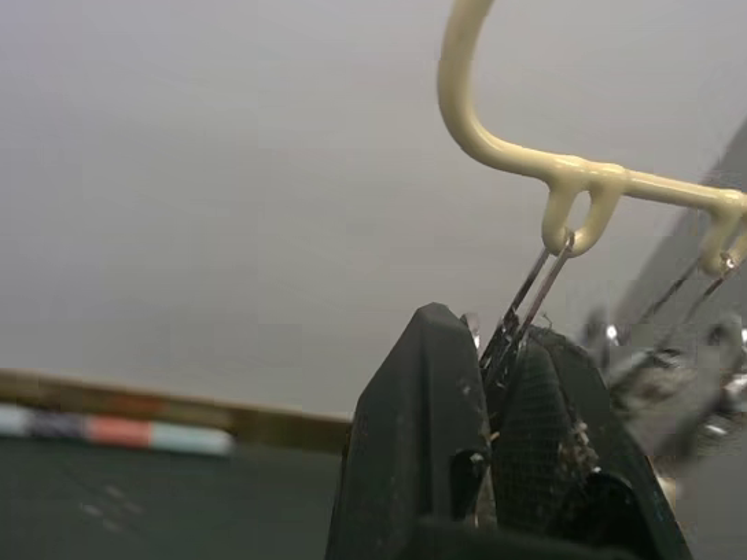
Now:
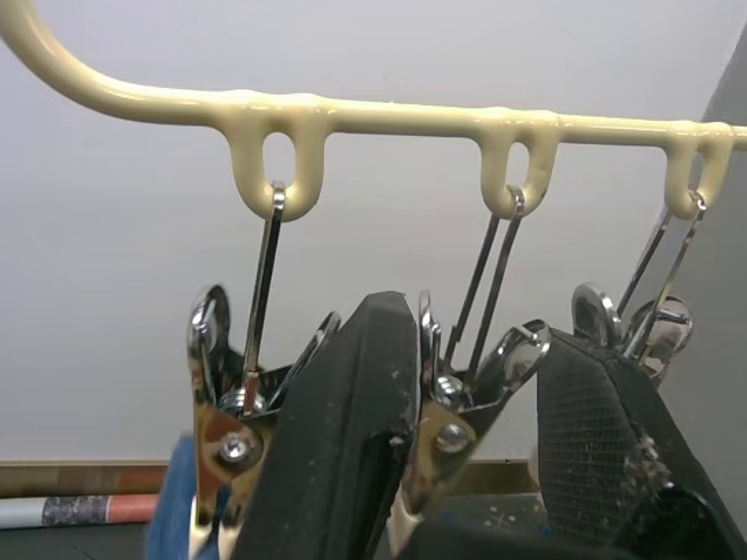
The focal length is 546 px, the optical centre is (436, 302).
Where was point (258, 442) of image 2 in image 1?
hidden
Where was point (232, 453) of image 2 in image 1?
hidden
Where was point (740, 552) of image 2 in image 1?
on the gripper
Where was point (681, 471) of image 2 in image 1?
on the gripper
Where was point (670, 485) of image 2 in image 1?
on the gripper
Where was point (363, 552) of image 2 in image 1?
on the gripper
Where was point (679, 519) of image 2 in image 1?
on the gripper
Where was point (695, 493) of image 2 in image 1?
on the gripper
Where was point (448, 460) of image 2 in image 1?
on the gripper
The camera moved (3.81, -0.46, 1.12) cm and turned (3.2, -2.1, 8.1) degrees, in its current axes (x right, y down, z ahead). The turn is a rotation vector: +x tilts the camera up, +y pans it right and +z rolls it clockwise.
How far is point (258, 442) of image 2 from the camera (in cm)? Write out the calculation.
Match in image 1: hidden, so can't triangulate
Depth ≈ 9.8 cm
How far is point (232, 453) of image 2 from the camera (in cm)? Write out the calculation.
Match in image 1: hidden, so can't triangulate
Depth ≈ 9.6 cm
